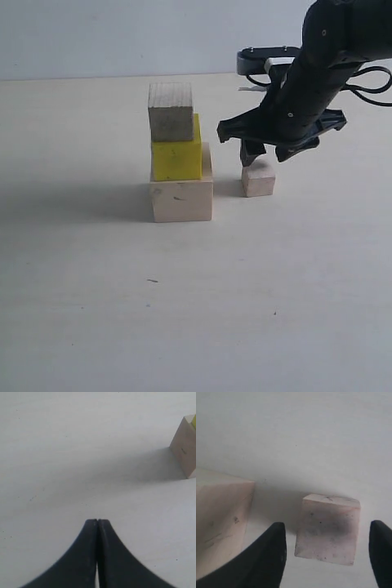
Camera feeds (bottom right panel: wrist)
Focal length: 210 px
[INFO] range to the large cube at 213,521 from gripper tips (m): 0.082
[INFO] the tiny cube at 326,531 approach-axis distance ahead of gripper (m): 0.020
